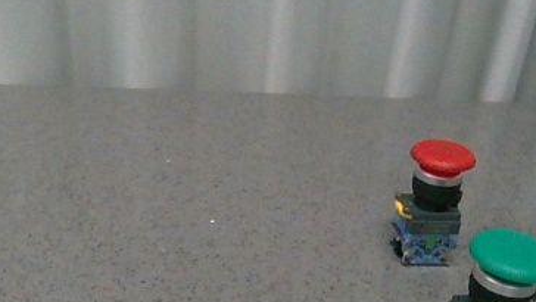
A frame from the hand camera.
### Which side, left or right, should the arm veer to avoid clipping the green-capped button at (514,257)?
left

### To tow the red-capped button at (442,159) toward the nearer side edge of the picture, do you pull it right?
yes

